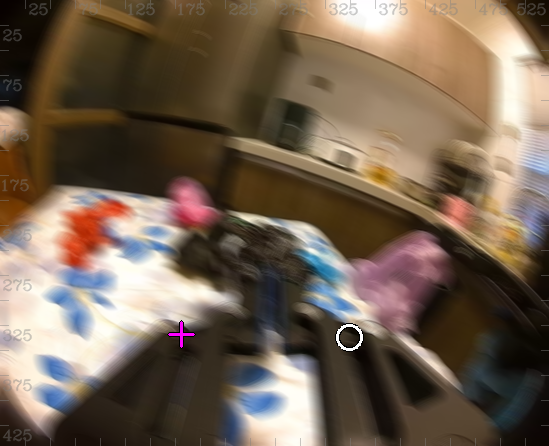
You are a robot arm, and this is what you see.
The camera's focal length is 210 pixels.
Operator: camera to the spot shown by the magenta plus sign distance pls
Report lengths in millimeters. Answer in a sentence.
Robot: The photo places the spot shown by the magenta plus sign at a depth of 64 mm.
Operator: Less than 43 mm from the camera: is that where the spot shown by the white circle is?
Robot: No
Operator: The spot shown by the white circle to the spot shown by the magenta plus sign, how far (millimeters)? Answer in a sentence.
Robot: Measured in 3D, the distance from the spot shown by the white circle to the spot shown by the magenta plus sign is 65 mm.
